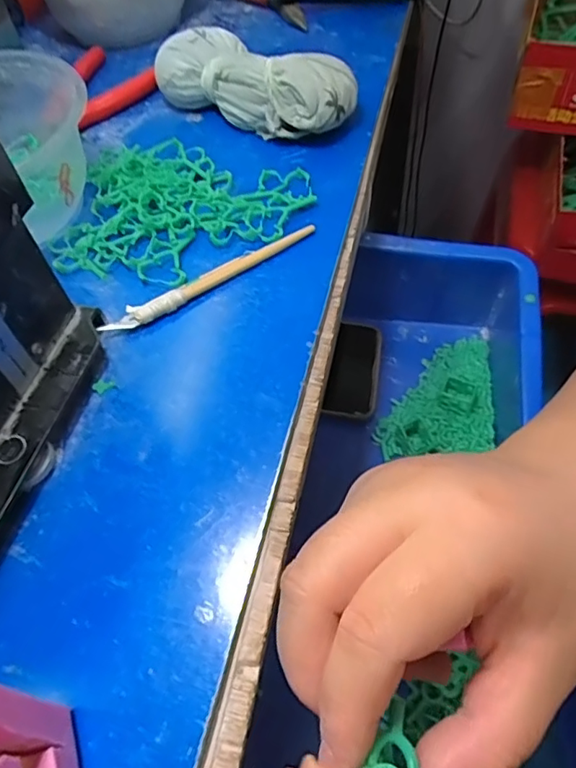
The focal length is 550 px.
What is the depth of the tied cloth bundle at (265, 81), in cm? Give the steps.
Edge pixels: (155, 58), (355, 109)
Real size: about 13.1 cm
Apparent size = sqrt((355 - 155)^2 + (109 - 58)^2) = 206 px
Distance = focal length * real size / apparent size = 550 * 13.1 / 206 = 35.0 cm
